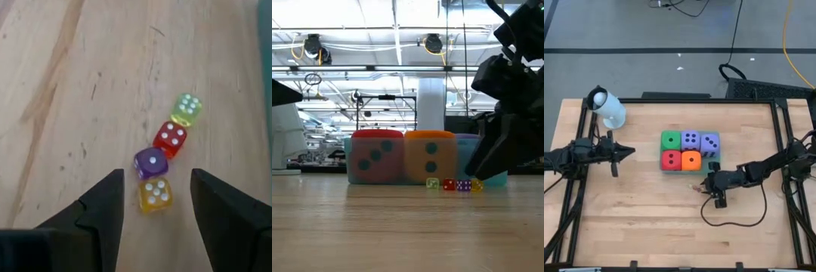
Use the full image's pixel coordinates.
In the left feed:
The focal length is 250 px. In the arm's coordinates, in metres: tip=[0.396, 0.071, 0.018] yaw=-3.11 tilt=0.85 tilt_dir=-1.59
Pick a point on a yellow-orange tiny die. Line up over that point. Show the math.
Yellow-orange tiny die: at (154, 194)
Going straight down, the gripper lands at: (154, 188)
Error right in the image ≈ 0.000 m
Error up in the image ≈ -0.003 m
Image right, in the arm's axes = (cos(yaw), sin(yaw)) = (cos(-3.11), sin(-3.11)) = (-1.000, -0.032)
Image up, in the arm's axes = (-sin(yaw), cos(yaw)) = (0.032, -1.000)
Move = error right × image right + error up × image up = 0.000 × (-1.000, -0.032) + (-0.003) × (0.032, -1.000) = (0.000, 0.003) m
Target = tip + move = (0.396, 0.071) + (0.000, 0.003) = (0.396, 0.074) m
Distance to move = √(0.000² + 0.003²) = 0.003 m
Already lined up (within 0.02 m)? 0.003 < 0.02, so yes
